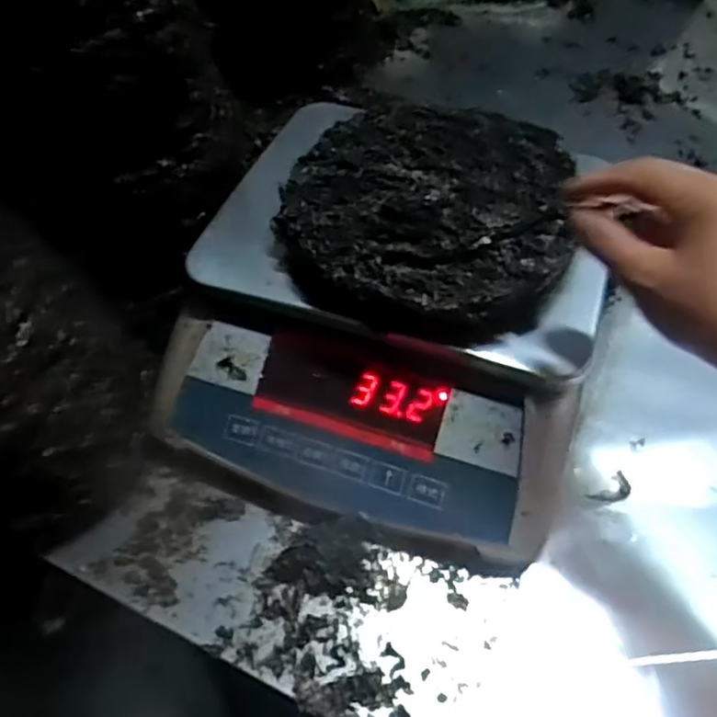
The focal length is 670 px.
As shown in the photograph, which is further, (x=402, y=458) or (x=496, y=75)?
(x=496, y=75)

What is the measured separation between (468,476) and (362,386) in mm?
95

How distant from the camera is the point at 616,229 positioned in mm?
326

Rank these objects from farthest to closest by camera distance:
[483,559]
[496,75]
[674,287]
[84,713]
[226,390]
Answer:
[84,713] > [496,75] > [226,390] > [483,559] > [674,287]

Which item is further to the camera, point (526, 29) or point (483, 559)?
point (526, 29)

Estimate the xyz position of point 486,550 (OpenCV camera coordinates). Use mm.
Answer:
(85, 127, 445)

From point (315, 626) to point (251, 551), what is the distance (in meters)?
0.07

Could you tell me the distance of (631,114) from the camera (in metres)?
0.73

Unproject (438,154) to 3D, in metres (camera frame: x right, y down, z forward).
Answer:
(0.058, -0.147, 0.485)

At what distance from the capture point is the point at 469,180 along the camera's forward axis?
460 millimetres

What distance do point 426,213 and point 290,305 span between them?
0.374ft

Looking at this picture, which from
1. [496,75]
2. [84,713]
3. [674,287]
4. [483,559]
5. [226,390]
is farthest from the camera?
[84,713]

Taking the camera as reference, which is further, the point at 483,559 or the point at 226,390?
the point at 226,390

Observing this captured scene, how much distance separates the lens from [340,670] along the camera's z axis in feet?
1.39

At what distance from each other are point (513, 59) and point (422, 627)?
0.67m

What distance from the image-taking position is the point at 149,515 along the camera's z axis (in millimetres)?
489

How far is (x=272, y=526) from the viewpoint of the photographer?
477mm

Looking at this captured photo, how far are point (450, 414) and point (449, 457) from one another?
0.095ft

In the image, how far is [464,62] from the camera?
2.684 ft

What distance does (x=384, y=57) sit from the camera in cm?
83.4

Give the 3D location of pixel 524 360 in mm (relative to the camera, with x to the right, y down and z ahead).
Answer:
(110, 2, 444)

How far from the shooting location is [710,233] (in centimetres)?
29.5

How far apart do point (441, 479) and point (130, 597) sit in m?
0.23
